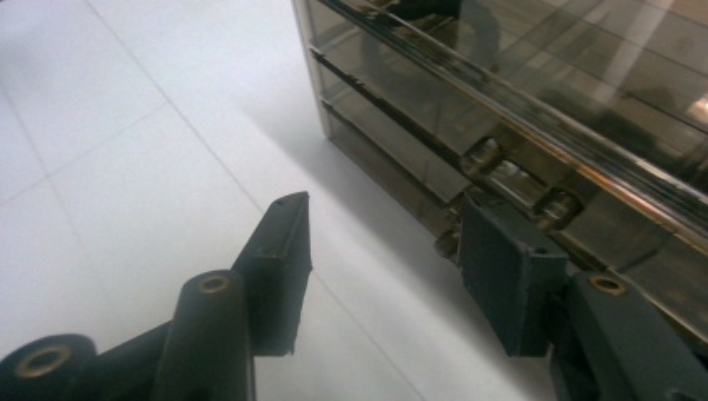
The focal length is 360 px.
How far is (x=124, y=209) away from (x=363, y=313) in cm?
15.8

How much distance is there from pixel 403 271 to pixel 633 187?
11.4cm

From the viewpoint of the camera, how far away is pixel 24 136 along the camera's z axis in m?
0.26

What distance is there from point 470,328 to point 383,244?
0.06 meters

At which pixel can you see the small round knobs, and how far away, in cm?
[555, 204], 9.8 cm

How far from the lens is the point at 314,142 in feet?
0.75

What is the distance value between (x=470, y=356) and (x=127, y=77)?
302mm

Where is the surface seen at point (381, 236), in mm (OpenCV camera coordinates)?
(16, 19, 194)

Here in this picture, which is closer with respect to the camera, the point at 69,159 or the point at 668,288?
the point at 668,288

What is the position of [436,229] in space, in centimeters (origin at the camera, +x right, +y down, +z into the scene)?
(4.3, 1.4, 18.3)

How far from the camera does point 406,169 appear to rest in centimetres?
16.9

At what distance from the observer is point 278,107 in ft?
0.81

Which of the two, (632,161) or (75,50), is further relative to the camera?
(75,50)

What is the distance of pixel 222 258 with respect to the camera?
0.20m

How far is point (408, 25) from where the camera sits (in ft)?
0.40

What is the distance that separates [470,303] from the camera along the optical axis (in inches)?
6.81

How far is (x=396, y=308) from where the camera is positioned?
17.5 cm

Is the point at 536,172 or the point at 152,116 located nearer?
the point at 536,172
